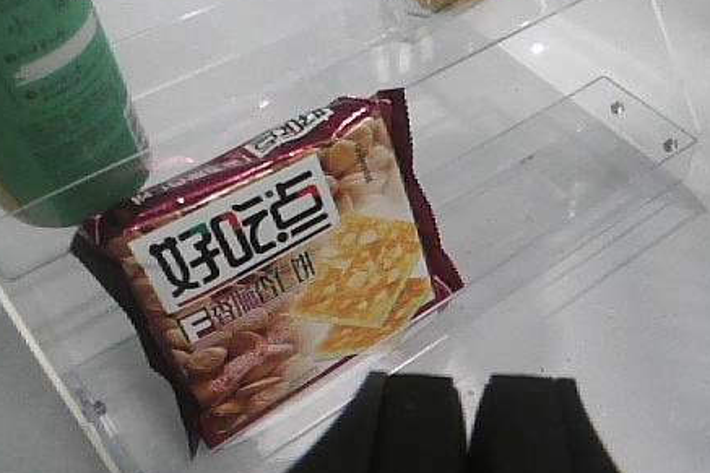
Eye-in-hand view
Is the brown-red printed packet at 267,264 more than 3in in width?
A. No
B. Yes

B

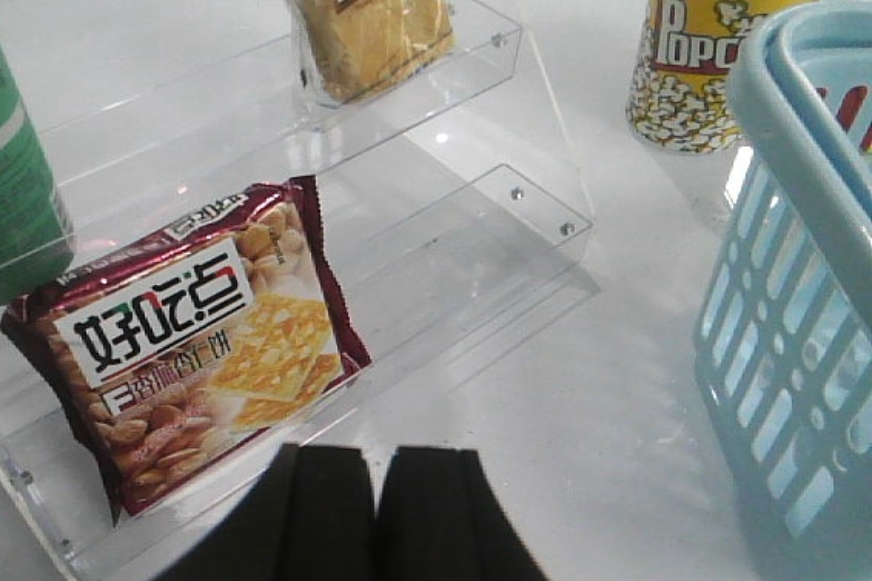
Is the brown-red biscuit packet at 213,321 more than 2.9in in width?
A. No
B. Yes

B

